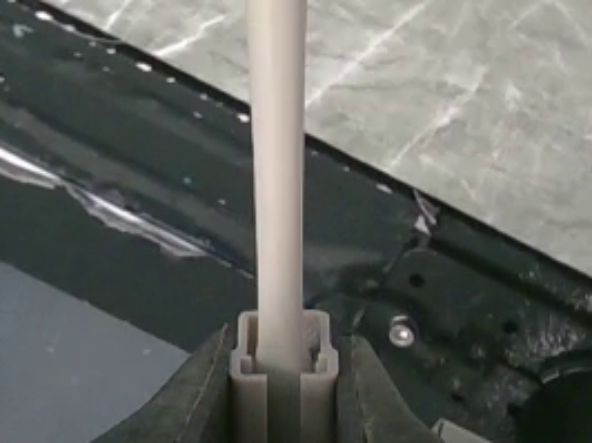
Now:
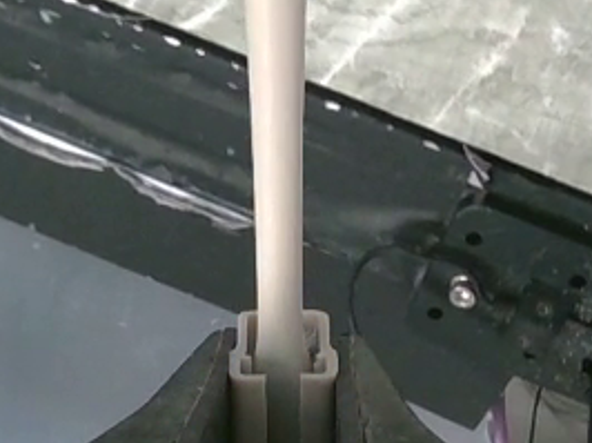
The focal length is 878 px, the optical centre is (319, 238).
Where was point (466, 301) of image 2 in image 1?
[404, 340]
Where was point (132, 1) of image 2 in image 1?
[109, 24]
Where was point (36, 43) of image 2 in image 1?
[4, 56]
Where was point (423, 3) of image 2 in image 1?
[391, 53]
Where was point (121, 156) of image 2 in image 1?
[74, 177]
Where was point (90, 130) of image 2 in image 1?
[46, 147]
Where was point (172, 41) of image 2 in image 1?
[144, 66]
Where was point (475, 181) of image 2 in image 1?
[421, 225]
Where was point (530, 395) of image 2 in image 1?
[458, 436]
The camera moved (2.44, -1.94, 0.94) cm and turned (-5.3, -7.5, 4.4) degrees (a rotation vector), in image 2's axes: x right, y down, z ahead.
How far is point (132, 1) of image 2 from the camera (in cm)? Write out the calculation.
In image 1: (109, 24)
Lens distortion: small
Corrected for the turn = (109, 24) rotated by (5.3, 7.5, -4.4) degrees = (205, -45)
Shift in x = 205 − 132 = 73 px
Pixels from centre = 205 − 319 = -114 px
Depth = (focal length × move right − pixels from centre × move ahead) / shift = (878 × 2.44 − (-114) × 0.94) / 73 = (2142.32 − (-107.16)) / 73 = 2249.48 / 73 = 30.8 cm
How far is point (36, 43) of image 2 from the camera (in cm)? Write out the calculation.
In image 1: (4, 56)
Lens distortion: small
Corrected for the turn = (4, 56) rotated by (5.3, 7.5, -4.4) degrees = (107, -2)
Shift in x = 107 − 36 = 71 px
Pixels from centre = 107 − 319 = -212 px
Depth = (focal length × move right − pixels from centre × move ahead) / shift = (878 × 2.44 − (-212) × 0.94) / 71 = (2142.32 − (-199.28)) / 71 = 2341.6 / 71 = 33.0 cm
